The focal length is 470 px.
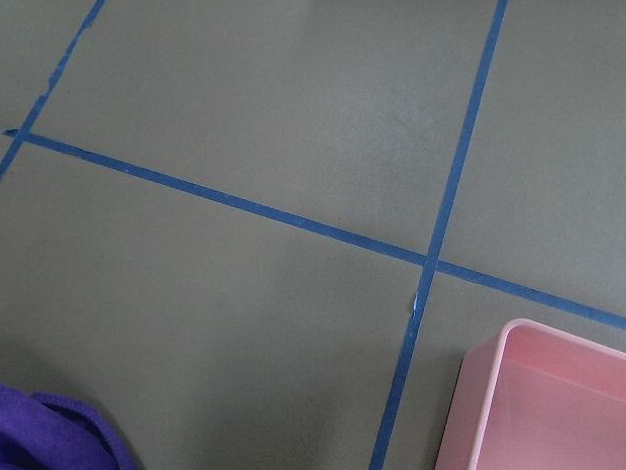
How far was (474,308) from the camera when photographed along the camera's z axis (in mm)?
394

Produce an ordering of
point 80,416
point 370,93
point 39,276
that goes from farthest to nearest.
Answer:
1. point 370,93
2. point 39,276
3. point 80,416

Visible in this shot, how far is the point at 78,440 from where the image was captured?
1.112ft

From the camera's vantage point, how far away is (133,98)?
0.460 m

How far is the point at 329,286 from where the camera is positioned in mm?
402

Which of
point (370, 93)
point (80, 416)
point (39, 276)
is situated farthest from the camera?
point (370, 93)

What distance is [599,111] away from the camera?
0.447 meters

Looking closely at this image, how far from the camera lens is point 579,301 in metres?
0.394

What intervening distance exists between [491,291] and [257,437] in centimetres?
22.7

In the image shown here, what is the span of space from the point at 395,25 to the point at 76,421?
1.528ft

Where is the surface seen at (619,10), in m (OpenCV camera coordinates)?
(0.318, -0.233, 0.482)

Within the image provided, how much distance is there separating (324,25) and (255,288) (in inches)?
11.05

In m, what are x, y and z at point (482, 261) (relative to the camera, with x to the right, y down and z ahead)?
(0.147, 0.023, 0.406)

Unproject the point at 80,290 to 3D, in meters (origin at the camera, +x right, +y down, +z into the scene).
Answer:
(-0.202, 0.048, 0.405)

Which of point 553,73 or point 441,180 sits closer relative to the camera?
point 441,180

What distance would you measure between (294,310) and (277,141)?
162mm

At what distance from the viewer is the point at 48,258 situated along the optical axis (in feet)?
1.357

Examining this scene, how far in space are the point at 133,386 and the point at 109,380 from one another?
0.069 ft

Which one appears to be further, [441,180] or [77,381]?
[441,180]

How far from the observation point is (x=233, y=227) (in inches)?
16.49

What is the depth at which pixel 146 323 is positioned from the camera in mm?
396

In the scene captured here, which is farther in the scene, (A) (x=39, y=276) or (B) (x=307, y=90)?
(B) (x=307, y=90)

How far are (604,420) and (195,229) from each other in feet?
1.213
